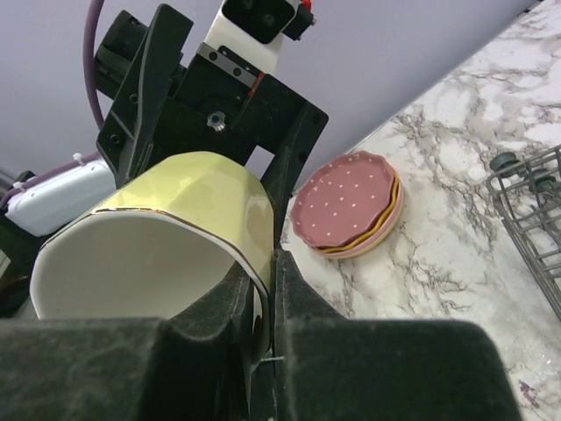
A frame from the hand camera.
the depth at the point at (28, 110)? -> 609 mm
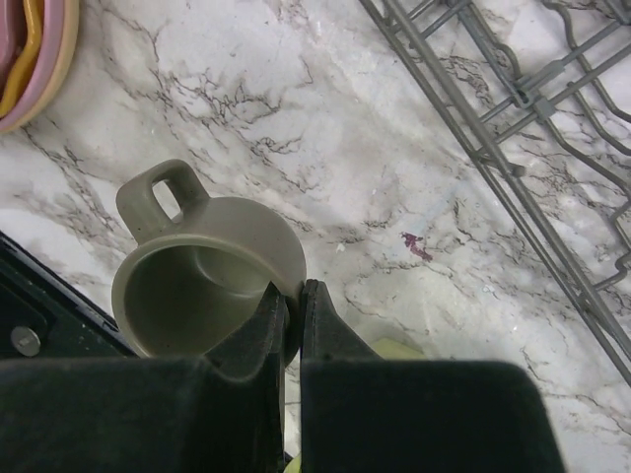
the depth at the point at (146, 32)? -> 255 mm
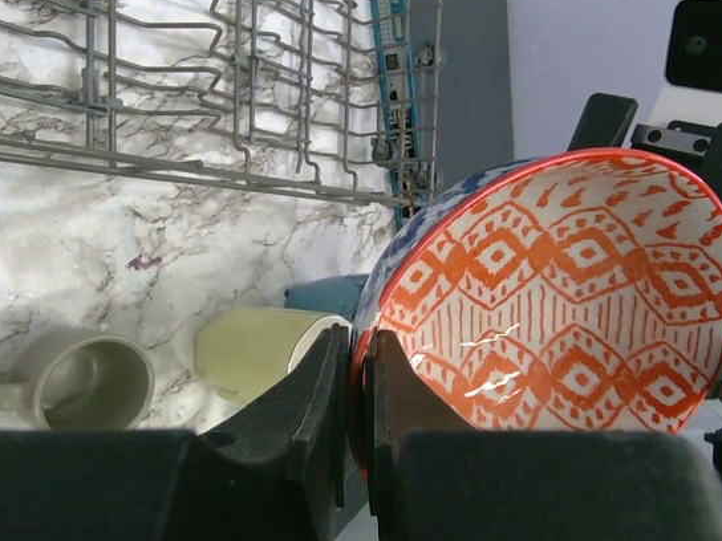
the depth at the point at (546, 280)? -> 179 mm
